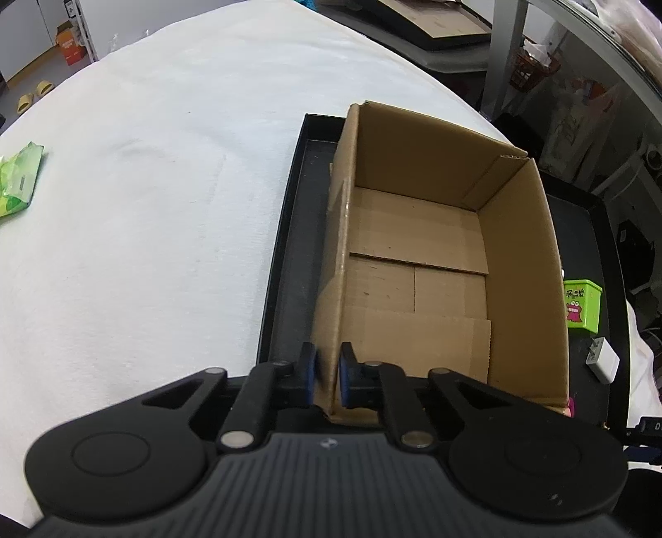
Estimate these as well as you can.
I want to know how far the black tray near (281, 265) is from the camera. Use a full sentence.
The black tray near (281, 265) has a depth from the camera of 23.1 cm.
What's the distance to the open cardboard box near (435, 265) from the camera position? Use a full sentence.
Relative to the camera, the open cardboard box near (435, 265) sits at a depth of 23.8 cm.
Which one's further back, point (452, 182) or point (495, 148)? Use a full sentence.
Of the pair point (452, 182) and point (495, 148), the one farther out is point (452, 182).
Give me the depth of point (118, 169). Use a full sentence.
Along the camera's viewing axis, point (118, 169) is 25.4 cm out.
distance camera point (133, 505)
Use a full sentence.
The distance between the lens and point (133, 505) is 3.4 cm.
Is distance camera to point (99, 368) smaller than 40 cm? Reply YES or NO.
YES
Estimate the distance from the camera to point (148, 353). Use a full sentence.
The camera depth at point (148, 353) is 19.8 cm.
